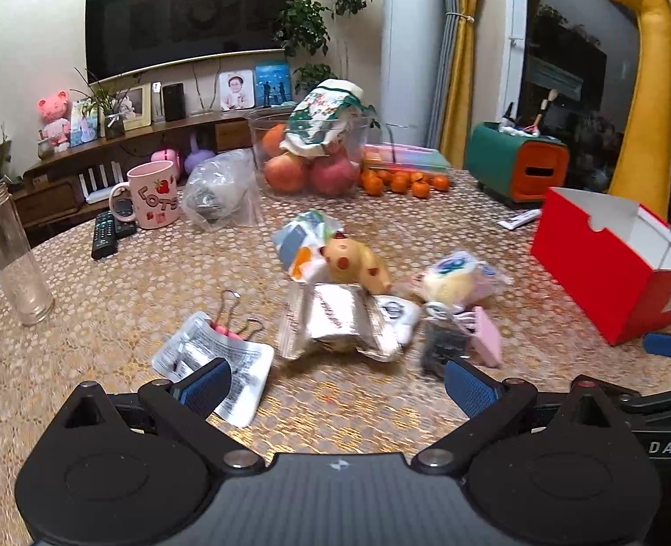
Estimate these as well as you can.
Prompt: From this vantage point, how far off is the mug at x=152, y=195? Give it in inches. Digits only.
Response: 17.6

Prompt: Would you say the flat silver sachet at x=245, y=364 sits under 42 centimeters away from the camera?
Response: Yep

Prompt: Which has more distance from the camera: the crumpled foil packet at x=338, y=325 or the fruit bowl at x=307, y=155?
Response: fruit bowl

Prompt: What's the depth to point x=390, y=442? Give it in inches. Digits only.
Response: 8.5

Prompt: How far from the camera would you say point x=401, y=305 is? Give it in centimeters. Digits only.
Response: 31.1

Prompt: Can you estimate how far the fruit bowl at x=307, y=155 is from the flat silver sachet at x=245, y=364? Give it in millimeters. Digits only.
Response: 361

